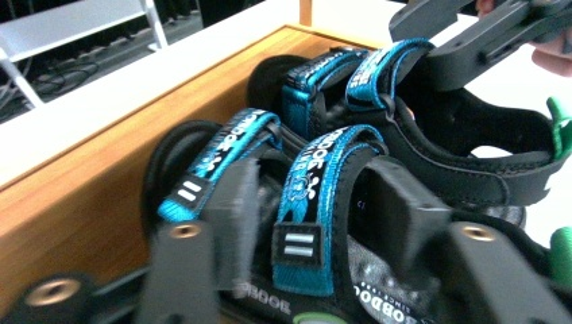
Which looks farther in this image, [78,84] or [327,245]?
[78,84]

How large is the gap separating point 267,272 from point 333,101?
10.8 cm

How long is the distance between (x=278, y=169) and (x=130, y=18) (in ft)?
5.826

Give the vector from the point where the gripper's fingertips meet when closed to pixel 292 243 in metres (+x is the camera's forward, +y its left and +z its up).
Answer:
(-0.037, 0.008, -0.014)

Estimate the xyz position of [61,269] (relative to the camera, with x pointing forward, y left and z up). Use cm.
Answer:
(17.1, 13.2, -6.3)

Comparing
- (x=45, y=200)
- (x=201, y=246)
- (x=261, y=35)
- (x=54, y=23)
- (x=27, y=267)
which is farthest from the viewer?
(x=54, y=23)

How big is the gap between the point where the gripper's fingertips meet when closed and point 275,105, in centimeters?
8.2

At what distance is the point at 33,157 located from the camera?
236mm

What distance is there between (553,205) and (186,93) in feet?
1.014

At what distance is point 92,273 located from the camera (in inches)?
6.63

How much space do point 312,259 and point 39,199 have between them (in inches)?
8.88

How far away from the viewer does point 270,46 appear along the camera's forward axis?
352mm

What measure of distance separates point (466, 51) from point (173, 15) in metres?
2.409

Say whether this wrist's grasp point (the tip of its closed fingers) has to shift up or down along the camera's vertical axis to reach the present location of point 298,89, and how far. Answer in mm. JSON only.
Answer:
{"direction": "up", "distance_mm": 48}

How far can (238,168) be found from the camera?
91mm

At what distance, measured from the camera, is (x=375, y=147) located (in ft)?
0.324

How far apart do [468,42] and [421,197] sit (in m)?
0.089

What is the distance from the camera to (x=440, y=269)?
69mm

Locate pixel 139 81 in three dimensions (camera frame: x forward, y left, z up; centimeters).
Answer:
(31.5, 15.9, 8.7)

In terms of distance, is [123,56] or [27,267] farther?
[123,56]

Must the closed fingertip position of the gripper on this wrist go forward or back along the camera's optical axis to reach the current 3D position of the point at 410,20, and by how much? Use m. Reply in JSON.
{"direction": "forward", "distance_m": 0.041}

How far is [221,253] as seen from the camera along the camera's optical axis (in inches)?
2.84

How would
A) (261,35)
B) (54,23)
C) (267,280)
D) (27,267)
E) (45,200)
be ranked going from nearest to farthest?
(267,280), (27,267), (45,200), (261,35), (54,23)

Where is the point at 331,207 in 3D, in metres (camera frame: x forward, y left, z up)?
(0.077, -0.012, -0.012)

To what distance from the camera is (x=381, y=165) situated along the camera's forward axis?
0.090 meters

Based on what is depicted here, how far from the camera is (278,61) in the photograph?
0.632 ft

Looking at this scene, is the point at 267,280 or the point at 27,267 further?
the point at 27,267
